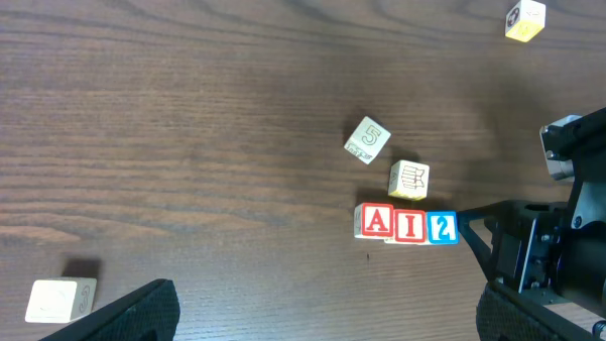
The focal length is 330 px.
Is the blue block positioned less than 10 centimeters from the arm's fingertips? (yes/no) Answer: No.
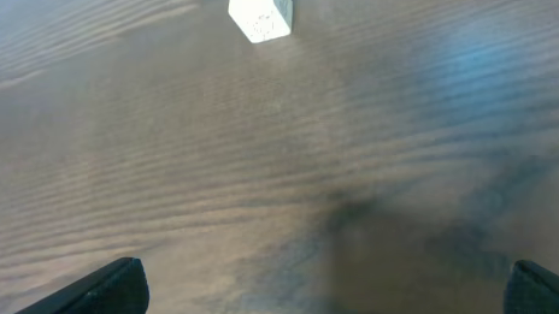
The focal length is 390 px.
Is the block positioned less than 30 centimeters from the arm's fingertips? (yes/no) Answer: Yes.
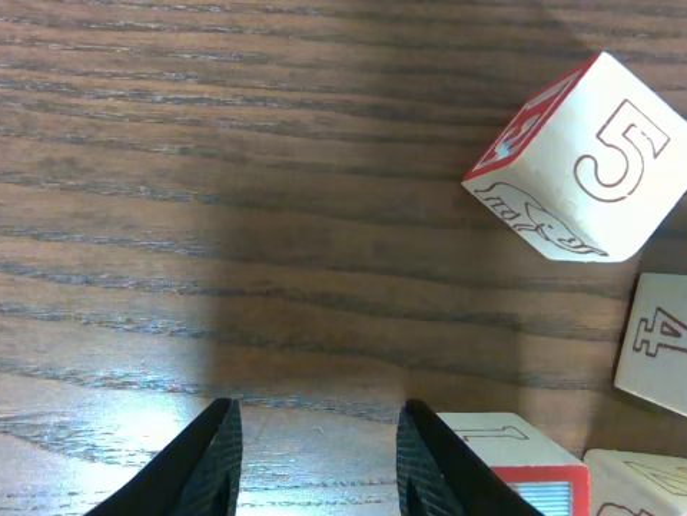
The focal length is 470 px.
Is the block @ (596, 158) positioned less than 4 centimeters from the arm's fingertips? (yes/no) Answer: No.
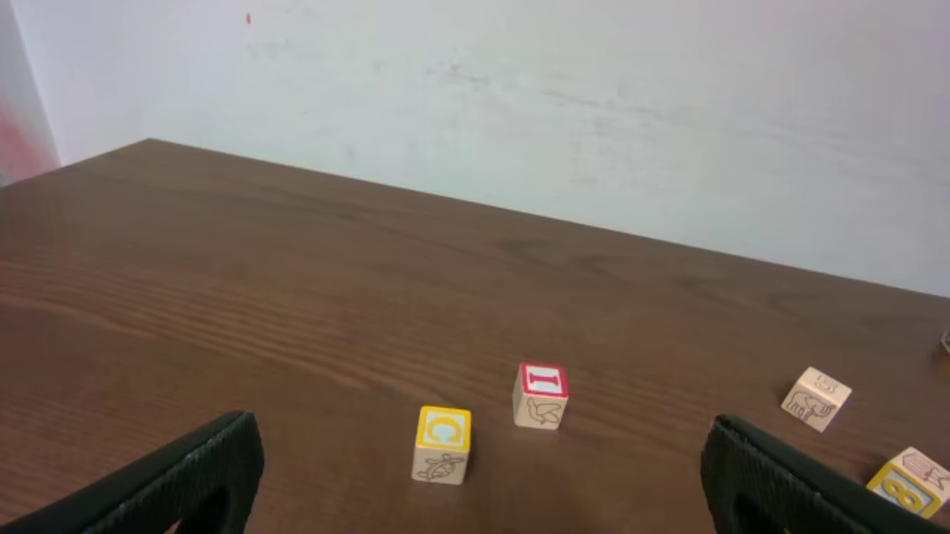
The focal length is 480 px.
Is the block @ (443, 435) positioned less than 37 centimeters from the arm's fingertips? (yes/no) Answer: Yes.
